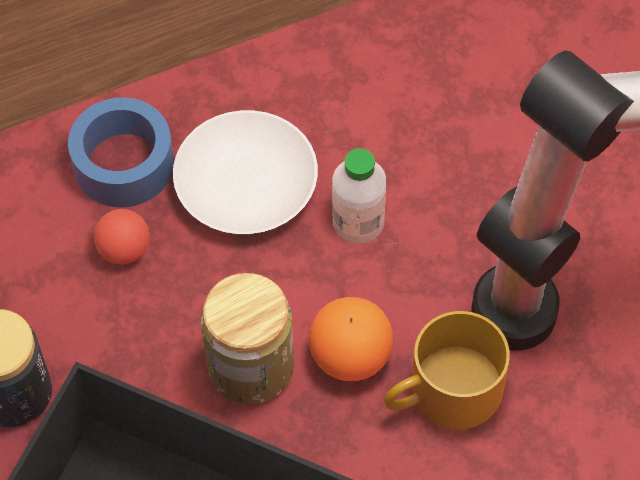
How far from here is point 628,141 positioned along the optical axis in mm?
1931

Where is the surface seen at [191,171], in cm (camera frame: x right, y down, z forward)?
(-13.6, -7.2, 190.0)

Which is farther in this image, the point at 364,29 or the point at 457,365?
the point at 364,29

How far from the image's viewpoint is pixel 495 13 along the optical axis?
2.02 meters

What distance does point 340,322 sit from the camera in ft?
5.72

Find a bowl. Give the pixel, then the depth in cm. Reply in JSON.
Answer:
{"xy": [245, 172], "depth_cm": 191.1}

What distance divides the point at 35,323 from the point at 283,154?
0.32m

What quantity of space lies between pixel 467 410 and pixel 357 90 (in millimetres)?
416

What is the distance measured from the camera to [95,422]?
69.79 inches

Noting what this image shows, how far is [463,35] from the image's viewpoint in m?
2.00

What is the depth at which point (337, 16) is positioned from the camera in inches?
79.34

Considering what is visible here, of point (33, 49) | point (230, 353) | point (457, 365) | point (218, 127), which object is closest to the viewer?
point (230, 353)

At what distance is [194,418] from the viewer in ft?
5.41

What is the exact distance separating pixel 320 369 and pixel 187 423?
187mm

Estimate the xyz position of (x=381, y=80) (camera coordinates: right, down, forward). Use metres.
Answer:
(0.068, -0.175, 1.972)

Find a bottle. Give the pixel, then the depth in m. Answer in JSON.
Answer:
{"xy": [359, 197], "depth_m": 1.797}

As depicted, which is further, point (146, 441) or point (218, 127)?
point (218, 127)

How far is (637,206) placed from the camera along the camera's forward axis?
1.89 meters

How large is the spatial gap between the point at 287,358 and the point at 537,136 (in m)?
0.35
